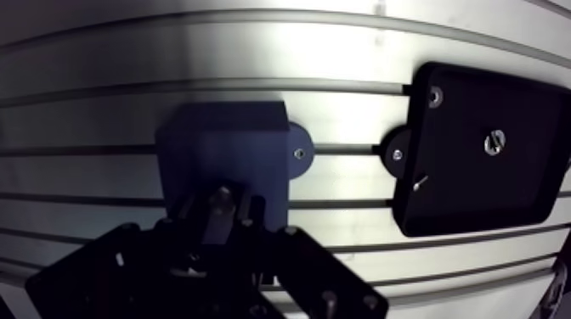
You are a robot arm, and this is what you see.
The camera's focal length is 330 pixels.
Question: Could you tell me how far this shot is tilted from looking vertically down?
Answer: about 24 degrees

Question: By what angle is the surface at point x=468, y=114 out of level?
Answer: about 1 degree

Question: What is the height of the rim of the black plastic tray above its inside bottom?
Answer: about 1.7 centimeters

